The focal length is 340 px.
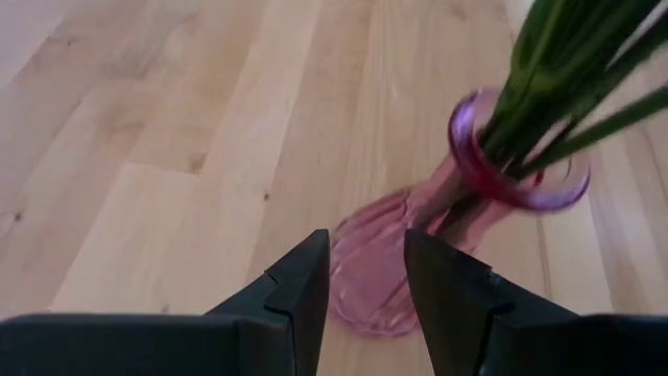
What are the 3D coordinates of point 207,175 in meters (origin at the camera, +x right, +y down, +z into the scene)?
(-0.086, -0.010, 0.223)

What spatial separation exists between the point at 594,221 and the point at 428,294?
0.777ft

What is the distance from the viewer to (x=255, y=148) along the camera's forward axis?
0.780 ft

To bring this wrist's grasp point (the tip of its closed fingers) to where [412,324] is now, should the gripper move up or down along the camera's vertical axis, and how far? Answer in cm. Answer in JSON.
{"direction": "down", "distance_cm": 5.9}

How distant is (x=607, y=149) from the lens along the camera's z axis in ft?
0.95

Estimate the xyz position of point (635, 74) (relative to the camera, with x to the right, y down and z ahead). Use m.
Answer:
(0.306, -0.120, 0.343)

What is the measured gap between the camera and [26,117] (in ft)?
0.73

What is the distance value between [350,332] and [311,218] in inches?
2.86

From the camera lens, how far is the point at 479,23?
13.48 inches

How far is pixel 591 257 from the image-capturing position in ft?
0.78

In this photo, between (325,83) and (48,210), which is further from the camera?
(325,83)

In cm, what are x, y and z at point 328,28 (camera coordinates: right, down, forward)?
(-0.8, -14.7, 30.5)

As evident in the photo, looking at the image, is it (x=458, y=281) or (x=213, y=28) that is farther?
(x=213, y=28)

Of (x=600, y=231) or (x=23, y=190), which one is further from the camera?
(x=600, y=231)

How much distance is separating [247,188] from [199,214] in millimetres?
34

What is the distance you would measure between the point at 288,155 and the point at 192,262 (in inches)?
3.71

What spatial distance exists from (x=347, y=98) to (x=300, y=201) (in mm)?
98

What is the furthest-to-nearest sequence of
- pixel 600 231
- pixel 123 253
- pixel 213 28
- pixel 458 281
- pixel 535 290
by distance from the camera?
pixel 213 28 > pixel 600 231 > pixel 535 290 > pixel 123 253 > pixel 458 281

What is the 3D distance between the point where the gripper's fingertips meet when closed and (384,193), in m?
0.13

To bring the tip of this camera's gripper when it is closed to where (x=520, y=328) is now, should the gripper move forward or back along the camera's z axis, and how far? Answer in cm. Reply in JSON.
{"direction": "back", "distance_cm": 5.8}

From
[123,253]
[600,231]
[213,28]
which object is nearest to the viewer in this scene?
[123,253]

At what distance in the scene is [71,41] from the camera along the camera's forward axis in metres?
0.26

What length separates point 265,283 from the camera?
7.1 cm

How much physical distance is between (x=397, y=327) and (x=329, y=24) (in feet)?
0.85

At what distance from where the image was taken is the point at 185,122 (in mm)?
239

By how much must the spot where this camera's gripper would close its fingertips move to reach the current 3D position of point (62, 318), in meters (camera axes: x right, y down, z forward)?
(-0.040, -0.005, -0.073)

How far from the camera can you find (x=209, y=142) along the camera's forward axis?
0.23 meters
